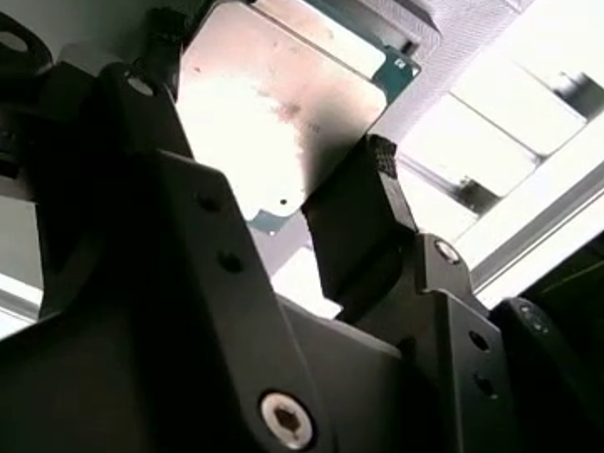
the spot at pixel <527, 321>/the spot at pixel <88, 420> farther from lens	the spot at pixel <527, 321>
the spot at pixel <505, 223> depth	9 in
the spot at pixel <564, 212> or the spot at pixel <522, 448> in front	the spot at pixel <522, 448>
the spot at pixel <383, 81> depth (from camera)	6 in
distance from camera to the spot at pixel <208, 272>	3 in
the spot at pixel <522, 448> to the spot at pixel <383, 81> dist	4 in
